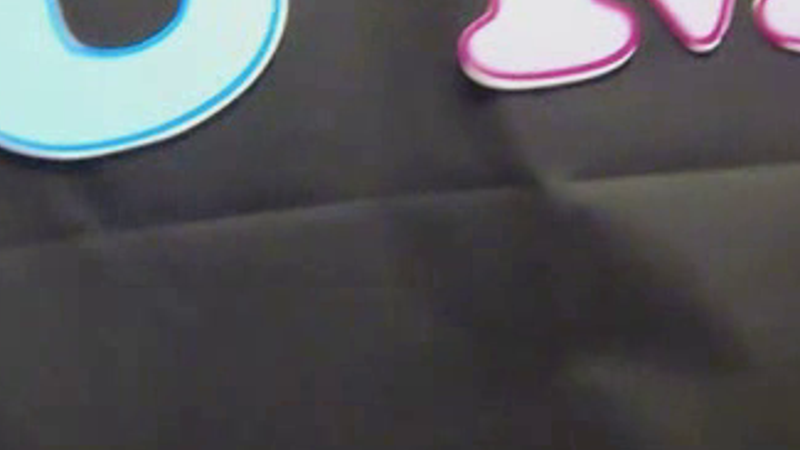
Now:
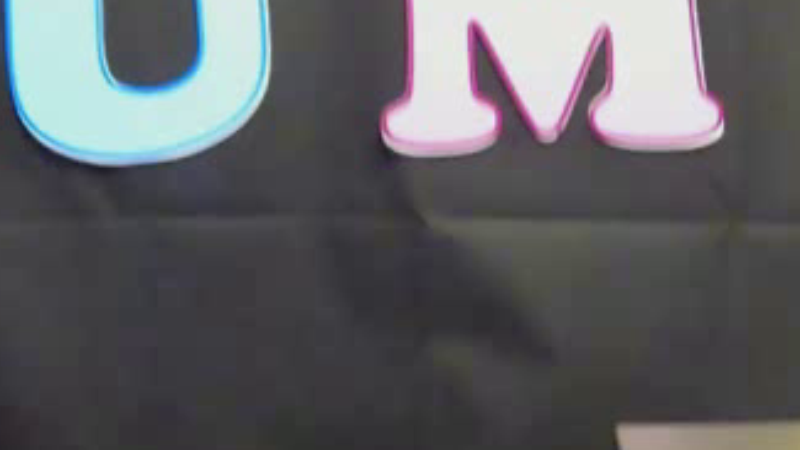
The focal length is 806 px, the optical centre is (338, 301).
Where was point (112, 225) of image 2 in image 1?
[109, 242]
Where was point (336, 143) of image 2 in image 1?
[397, 88]
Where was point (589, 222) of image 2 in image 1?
[770, 168]
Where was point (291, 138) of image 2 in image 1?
[332, 88]
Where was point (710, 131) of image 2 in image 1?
out of view
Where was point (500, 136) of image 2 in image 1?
[637, 49]
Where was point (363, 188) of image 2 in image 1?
[446, 149]
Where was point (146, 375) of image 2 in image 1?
[183, 437]
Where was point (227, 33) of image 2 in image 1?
out of view
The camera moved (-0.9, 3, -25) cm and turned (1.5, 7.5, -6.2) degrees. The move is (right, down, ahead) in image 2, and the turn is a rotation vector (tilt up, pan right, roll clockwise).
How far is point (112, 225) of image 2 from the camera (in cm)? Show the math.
In image 1: (109, 242)
Lens distortion: too large to triangulate
Depth ≈ 80.9 cm
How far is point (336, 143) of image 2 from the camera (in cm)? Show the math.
In image 1: (397, 88)
Lens distortion: too large to triangulate
Depth ≈ 77.5 cm
